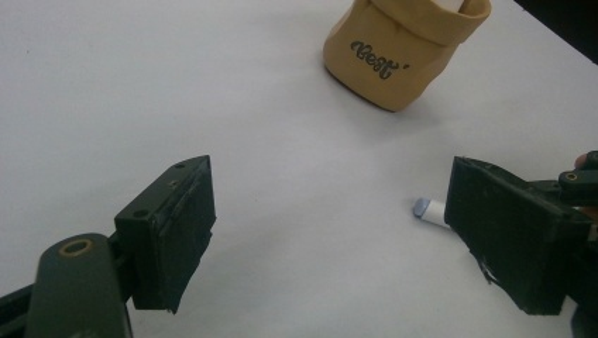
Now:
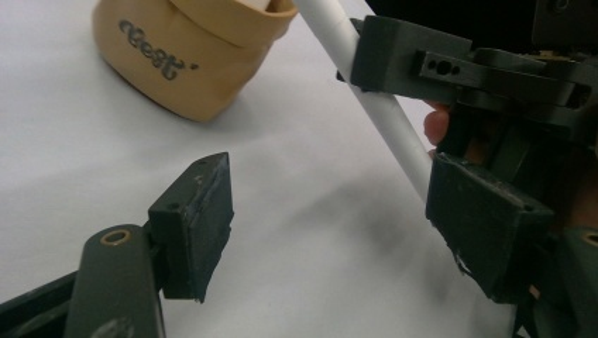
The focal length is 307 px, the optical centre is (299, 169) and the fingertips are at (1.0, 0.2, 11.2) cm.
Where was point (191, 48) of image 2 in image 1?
[406, 53]
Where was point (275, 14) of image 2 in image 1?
[476, 17]
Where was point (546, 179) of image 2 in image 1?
out of view
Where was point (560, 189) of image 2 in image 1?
out of view
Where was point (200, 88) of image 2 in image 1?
[406, 82]
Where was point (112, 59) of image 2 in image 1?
[337, 72]
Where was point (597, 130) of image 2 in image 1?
out of view
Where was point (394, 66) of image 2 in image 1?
out of view
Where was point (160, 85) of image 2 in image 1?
[374, 85]
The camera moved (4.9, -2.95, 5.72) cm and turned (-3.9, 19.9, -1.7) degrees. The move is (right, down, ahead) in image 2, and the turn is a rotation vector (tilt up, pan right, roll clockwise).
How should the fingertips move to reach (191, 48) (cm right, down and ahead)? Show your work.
Match in image 1: (406, 53)
Lens distortion: small
Without the rotation = (406, 53) rotated by (3.9, -19.9, 1.7) degrees = (300, 38)
Disparity in x = 300 - 191 = 109 px
Pixels from centre = 300 - 299 = 1 px
Depth = (focal length * move right - pixels from centre * move ahead) / disparity = (307 * 4.9 - 1 * 5.72) / 109 = (1504.3 - 5.72) / 109 = 1498.58 / 109 = 13.7 cm
Right of the camera = (x - centre x) * depth / focal length = (191 - 299) * 13.7 / 307 = -4.8 cm
Down from the camera = (y - centre y) * depth / focal length = (48 - 169) * 13.7 / 307 = -5.4 cm
Offset = (right, down, depth) - fingertips = (-4.8, -5.4, 13.7) - (1.0, 0.2, 11.2) = (-5.8, -5.6, 2.5) cm
Would closing now pinch that exact spot? no
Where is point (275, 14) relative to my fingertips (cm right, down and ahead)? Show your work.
Match in image 1: (476, 17)
Lens distortion: small
Without the rotation = (476, 17) rotated by (3.9, -19.9, 1.7) degrees = (361, 15)
Disparity in x = 361 - 275 = 86 px
Pixels from centre = 361 - 299 = 62 px
Depth = (focal length * move right - pixels from centre * move ahead) / disparity = (307 * 4.9 - 62 * 5.72) / 86 = (1504.3 - 354.64) / 86 = 1149.66 / 86 = 13.4 cm
Right of the camera = (x - centre x) * depth / focal length = (275 - 299) * 13.4 / 307 = -1.0 cm
Down from the camera = (y - centre y) * depth / focal length = (14 - 169) * 13.4 / 307 = -6.8 cm
Offset = (right, down, depth) - fingertips = (-1.0, -6.8, 13.4) - (1.0, 0.2, 11.2) = (-2.0, -7.0, 2.2) cm
Would closing now pinch that exact spot? no
